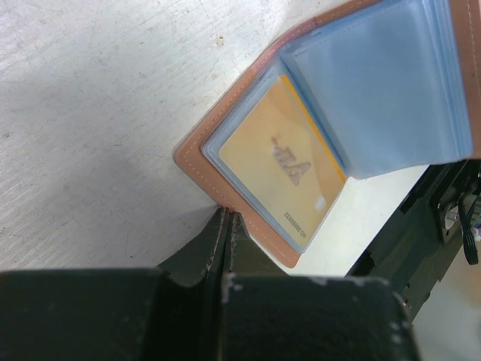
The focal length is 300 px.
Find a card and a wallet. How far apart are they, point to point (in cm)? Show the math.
Card: pixel (278, 153), depth ~ 15.2 cm
Wallet: pixel (366, 92), depth ~ 14.5 cm
Gap across the image ~ 5.2 cm
Depth gap = 15.2 - 14.5 = 0.7 cm
Straight-line distance = sqrt(gap across the image**2 + depth gap**2) = sqrt(5.2**2 + 0.7**2) = 5.2 cm
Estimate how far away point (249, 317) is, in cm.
3.0
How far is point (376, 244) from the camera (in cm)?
25.6
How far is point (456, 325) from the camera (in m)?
0.430
